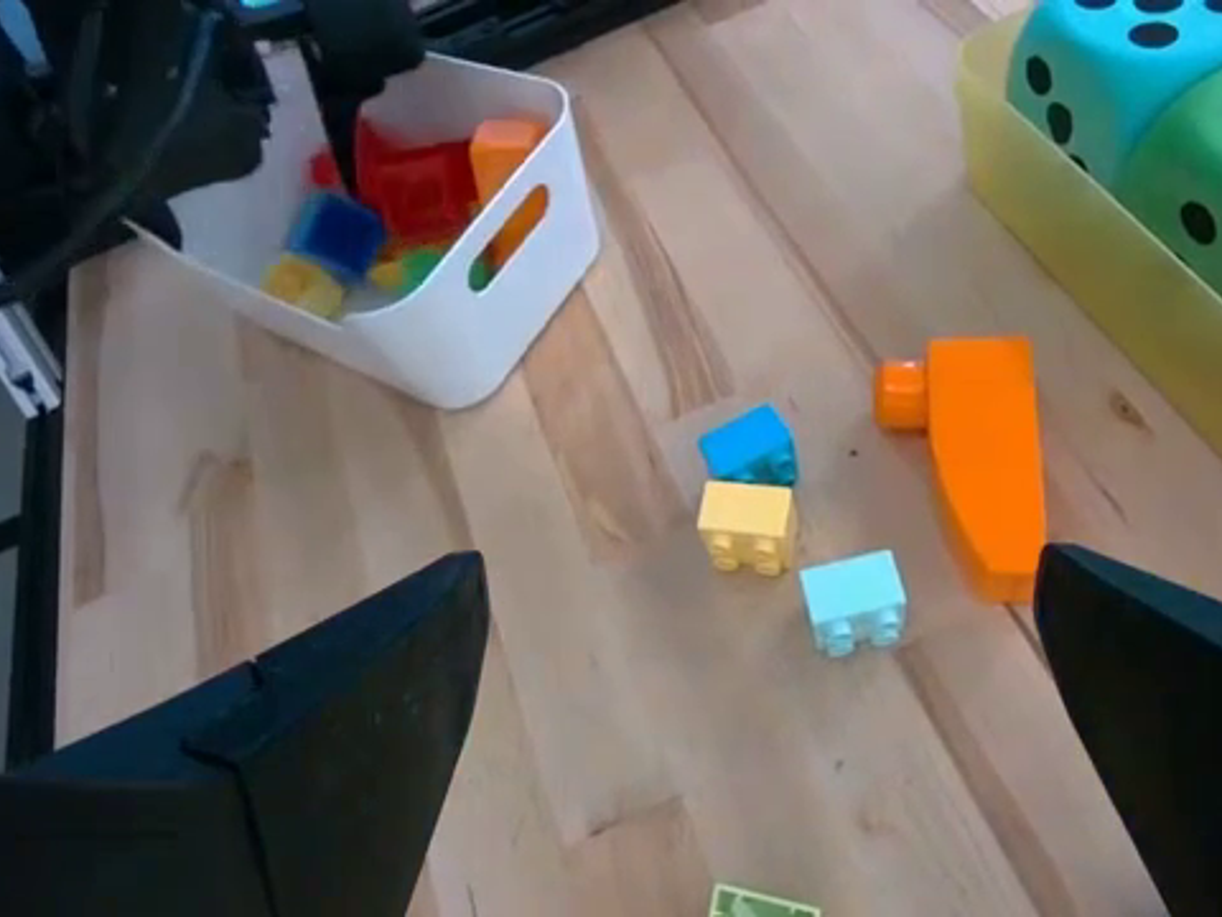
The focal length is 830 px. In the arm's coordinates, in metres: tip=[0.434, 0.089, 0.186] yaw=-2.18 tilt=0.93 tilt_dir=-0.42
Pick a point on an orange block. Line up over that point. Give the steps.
Orange block: pixel (989, 459)
Where the gripper would land: (879, 807)
Gap right in the image ≈ 0.051 m
Gap up in the image ≈ 0.107 m
Image right, in the arm's axes = (cos(yaw), sin(yaw)) = (cos(-2.18), sin(-2.18)) = (-0.572, -0.820)
Image up, in the arm's axes = (-sin(yaw), cos(yaw)) = (0.820, -0.572)
Move = gap right * image right + gap up * image up = 0.051 * (-0.572, -0.820) + 0.107 * (0.820, -0.572) = (0.059, -0.103) m
Target = tip + move = (0.434, 0.089) + (0.059, -0.103) = (0.493, -0.014) m
Distance to move = sqrt(0.059^2 + (-0.103)^2) = 0.119 m
Lined up before the move (within 0.02 m)? 0.119 >= 0.02, so no
